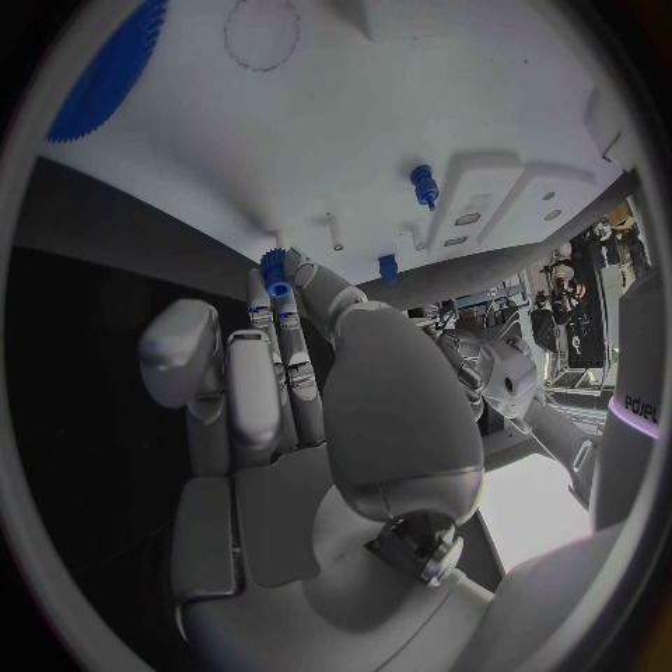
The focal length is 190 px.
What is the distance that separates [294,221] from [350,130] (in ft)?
0.215

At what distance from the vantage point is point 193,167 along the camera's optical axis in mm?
61

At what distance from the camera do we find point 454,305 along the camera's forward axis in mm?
1148

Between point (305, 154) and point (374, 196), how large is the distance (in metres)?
0.054

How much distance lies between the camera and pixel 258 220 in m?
0.111

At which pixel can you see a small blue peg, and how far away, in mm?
(424,184), 89 mm

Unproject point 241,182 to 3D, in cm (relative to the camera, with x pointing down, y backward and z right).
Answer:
(-6.4, -8.0, -4.6)

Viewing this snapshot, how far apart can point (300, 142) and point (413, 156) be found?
62 millimetres

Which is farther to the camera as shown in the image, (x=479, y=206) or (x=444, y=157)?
(x=479, y=206)

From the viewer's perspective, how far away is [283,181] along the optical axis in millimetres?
88

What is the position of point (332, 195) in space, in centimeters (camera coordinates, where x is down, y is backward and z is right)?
(-7.0, -10.5, 0.1)

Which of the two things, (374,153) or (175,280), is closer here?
(374,153)

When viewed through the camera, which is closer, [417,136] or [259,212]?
[417,136]

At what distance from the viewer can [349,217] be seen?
0.129 meters

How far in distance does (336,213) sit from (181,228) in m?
0.111

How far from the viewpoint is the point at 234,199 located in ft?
0.291

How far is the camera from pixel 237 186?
8.2cm

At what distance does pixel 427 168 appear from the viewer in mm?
87
